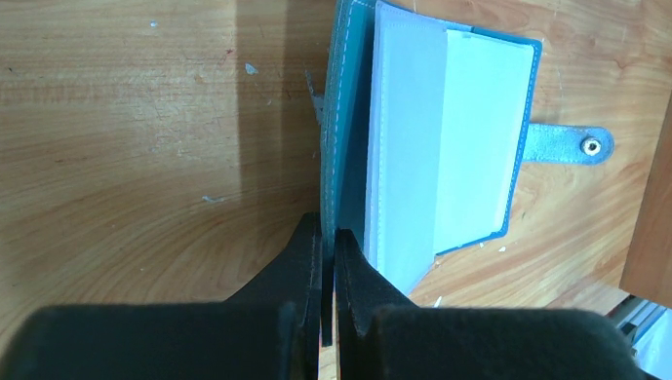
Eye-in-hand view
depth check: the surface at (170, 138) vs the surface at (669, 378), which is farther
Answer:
The surface at (669, 378) is more distant.
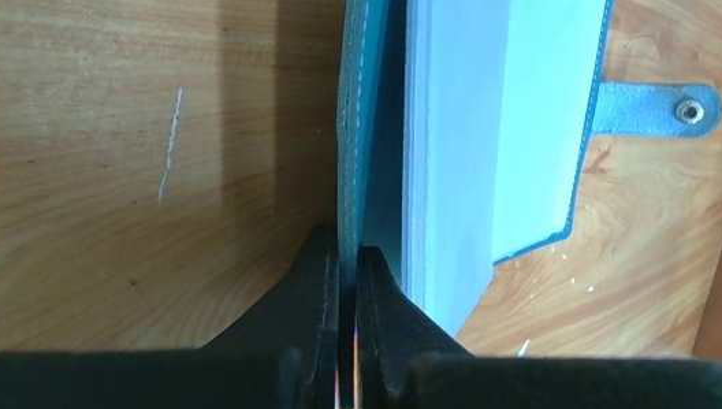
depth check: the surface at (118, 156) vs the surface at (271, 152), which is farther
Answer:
The surface at (271, 152) is more distant.
